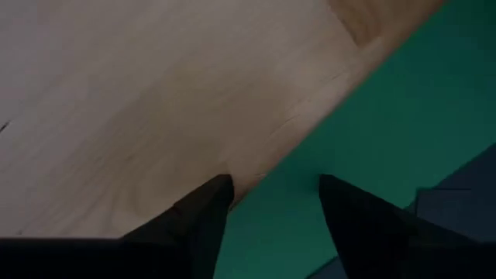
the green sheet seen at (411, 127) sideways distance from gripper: 6 cm right
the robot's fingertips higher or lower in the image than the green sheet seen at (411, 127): lower
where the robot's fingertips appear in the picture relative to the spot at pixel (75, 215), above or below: above
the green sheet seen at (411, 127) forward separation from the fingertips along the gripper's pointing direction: 1 cm
